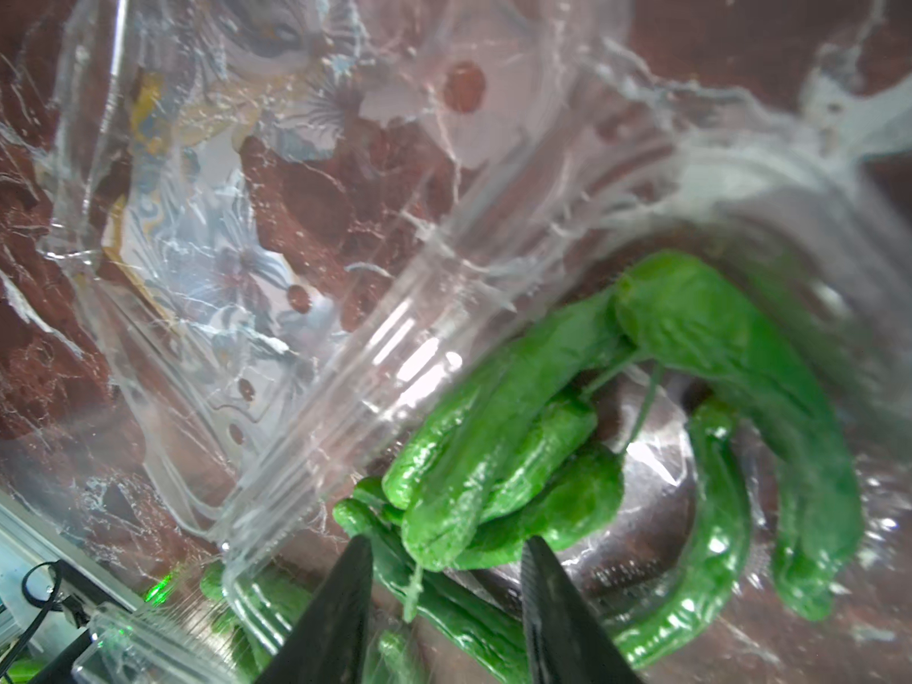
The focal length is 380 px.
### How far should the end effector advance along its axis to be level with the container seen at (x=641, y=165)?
3.5 cm forward.

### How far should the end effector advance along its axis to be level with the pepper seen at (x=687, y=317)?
1.0 cm forward.

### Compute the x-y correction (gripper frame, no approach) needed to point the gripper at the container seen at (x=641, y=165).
Move 4.5 cm to the right and 8.1 cm up.

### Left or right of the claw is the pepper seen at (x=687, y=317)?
Pretty sure it's right.

